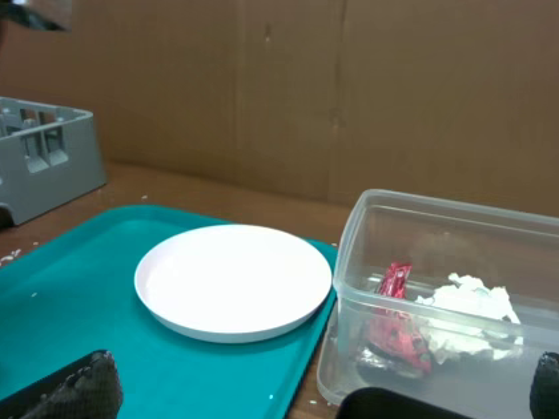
forward distance from the jaw tips along the approach axis to the large white plate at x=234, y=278: 29.6 cm
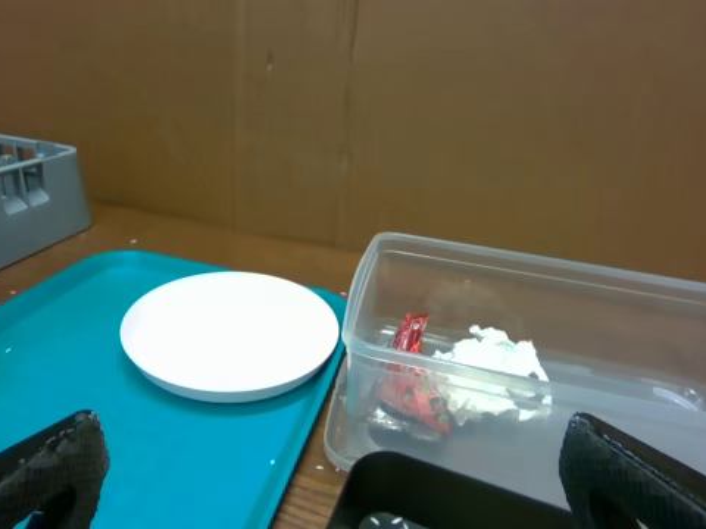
forward distance from the jaw tips along the approach axis to the large white plate at x=228, y=335: 29.0 cm
